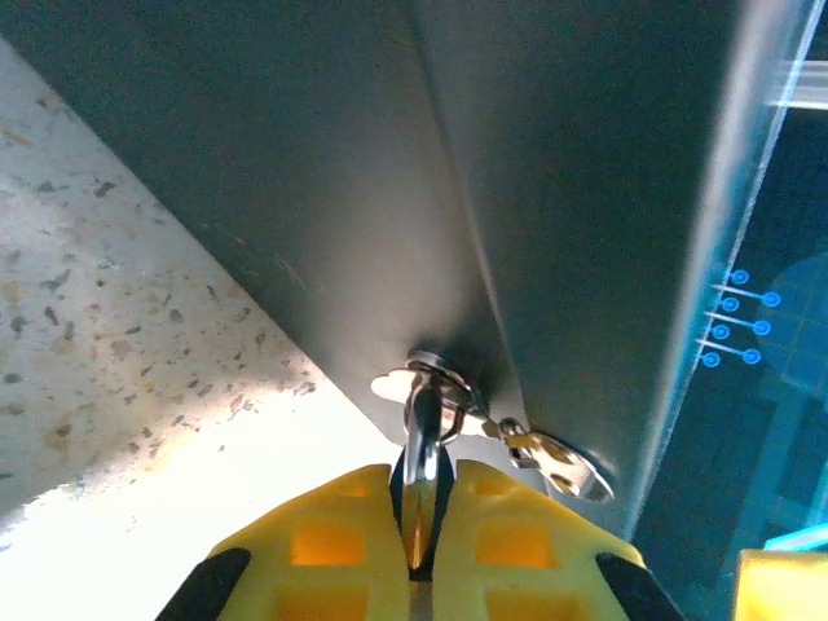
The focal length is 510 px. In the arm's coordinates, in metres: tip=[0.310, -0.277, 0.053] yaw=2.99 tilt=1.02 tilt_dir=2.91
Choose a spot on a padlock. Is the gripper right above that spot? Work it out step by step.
Padlock: at (421, 378)
Going straight down, the gripper lands at: (267, 414)
Gap right in the picture ~ 0.006 m
Gap up in the picture ~ 0.022 m
Picture right, in the arm's axes = (cos(yaw), sin(yaw)) = (cos(2.99), sin(2.99)) = (-0.989, 0.151)
Picture up, in the arm's axes = (-sin(yaw), cos(yaw)) = (-0.151, -0.989)
Move = gap right * picture right + gap up * picture up = 0.006 * (-0.989, 0.151) + 0.022 * (-0.151, -0.989) = (-0.009, -0.021) m
Goal = tip + move = (0.310, -0.277) + (-0.009, -0.021) = (0.301, -0.298) m
Distance to move = sqrt((-0.009)**2 + (-0.021)**2) = 0.023 m
Lined up (within 0.02 m)? 0.023 >= 0.02, so no
